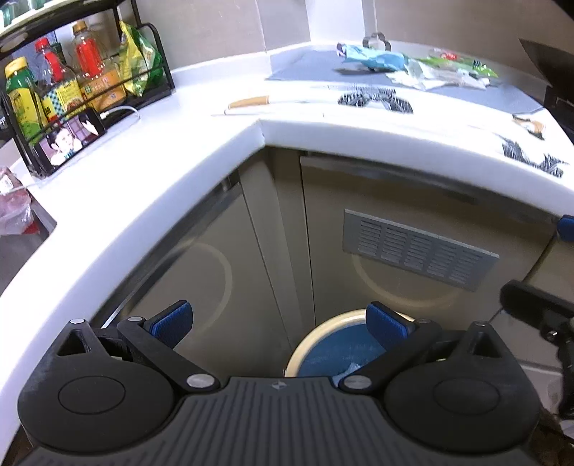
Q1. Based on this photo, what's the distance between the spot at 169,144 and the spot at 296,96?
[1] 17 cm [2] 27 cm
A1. [1]

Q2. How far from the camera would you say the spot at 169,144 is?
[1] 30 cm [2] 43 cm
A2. [1]

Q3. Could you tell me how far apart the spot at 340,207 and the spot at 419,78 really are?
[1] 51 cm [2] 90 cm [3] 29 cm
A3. [3]

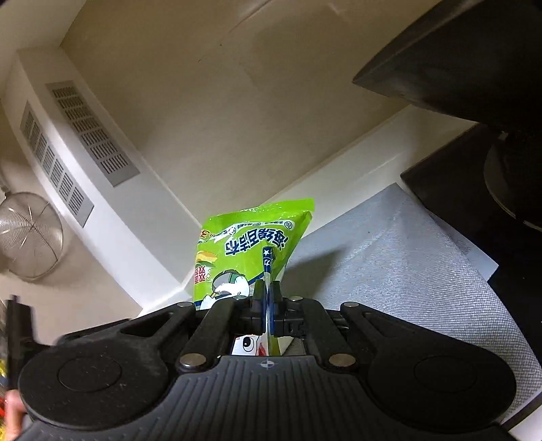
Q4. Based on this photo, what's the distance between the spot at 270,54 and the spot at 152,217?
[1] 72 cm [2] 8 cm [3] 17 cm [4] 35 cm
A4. [4]

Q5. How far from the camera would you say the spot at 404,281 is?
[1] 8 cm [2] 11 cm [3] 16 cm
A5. [3]

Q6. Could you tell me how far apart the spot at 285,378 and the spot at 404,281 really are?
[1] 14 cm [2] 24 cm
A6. [1]

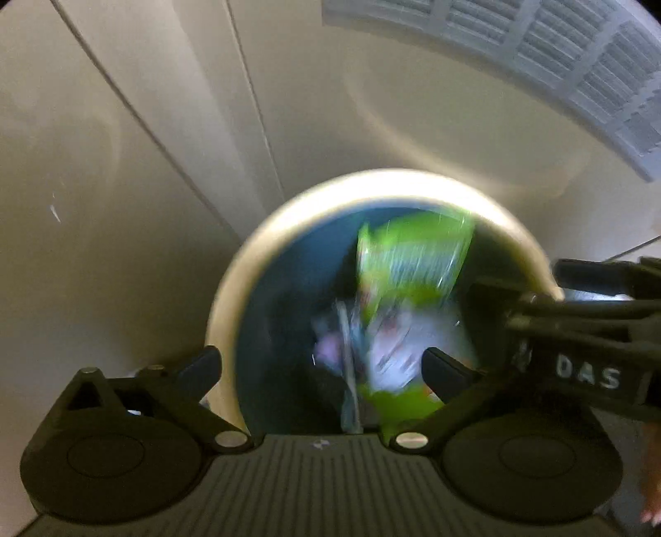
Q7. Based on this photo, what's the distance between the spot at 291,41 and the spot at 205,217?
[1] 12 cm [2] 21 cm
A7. [2]

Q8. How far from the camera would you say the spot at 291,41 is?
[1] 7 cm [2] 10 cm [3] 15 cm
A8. [3]

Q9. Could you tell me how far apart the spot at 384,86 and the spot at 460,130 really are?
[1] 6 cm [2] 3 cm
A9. [1]

